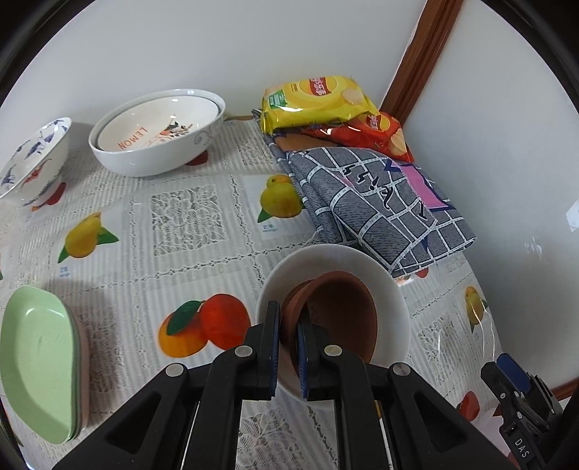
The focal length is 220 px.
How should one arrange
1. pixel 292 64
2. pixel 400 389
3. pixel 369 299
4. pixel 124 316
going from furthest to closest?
1. pixel 292 64
2. pixel 124 316
3. pixel 369 299
4. pixel 400 389

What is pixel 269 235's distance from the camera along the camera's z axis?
0.237 m

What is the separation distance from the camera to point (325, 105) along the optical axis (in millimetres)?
282

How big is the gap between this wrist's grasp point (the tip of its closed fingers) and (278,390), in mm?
88

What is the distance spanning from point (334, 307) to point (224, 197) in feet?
0.593

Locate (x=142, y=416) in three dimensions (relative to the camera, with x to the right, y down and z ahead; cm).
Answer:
(-4.5, 5.1, 4.4)

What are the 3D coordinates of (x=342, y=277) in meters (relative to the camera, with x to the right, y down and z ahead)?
(0.032, 0.014, 0.122)

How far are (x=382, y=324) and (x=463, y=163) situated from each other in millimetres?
450

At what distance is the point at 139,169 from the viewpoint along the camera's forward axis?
205 millimetres

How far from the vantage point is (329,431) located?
148mm

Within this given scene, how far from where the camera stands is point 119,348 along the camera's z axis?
0.143 meters

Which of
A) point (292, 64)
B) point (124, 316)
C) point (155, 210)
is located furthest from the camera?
point (292, 64)

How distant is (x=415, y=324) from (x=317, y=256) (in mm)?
161

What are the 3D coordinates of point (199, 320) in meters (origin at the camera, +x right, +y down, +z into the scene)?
(-0.075, 0.060, 0.177)

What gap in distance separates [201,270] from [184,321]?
0.051 metres

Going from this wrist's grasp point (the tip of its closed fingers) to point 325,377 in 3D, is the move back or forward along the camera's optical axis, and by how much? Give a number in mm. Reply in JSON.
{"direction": "back", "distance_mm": 60}

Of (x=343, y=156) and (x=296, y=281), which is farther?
(x=343, y=156)

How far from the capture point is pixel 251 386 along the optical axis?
0.214 ft

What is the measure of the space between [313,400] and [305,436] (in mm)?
130

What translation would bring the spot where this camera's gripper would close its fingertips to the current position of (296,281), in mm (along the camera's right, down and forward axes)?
(8, -13, 32)

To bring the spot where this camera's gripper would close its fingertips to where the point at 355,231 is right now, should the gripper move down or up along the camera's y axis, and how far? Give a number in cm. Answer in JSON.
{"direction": "up", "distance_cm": 5.4}

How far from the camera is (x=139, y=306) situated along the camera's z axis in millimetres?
168

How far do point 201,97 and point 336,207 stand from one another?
0.912 feet

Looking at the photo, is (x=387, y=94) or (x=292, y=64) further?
(x=387, y=94)

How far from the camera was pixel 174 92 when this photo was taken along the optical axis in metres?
0.265

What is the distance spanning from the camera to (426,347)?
208mm

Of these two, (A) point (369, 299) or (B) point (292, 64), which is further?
(B) point (292, 64)
